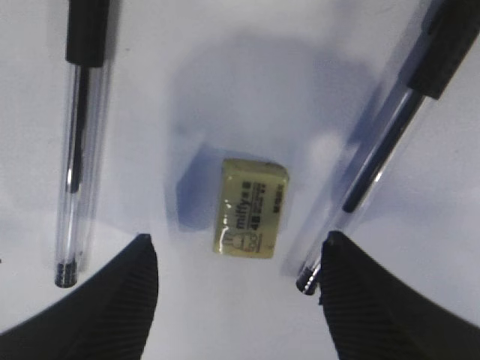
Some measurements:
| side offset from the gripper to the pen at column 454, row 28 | Right 0.06 m. |
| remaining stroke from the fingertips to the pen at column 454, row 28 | 0.01 m. |
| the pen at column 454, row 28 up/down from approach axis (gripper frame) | Up 0.07 m. |
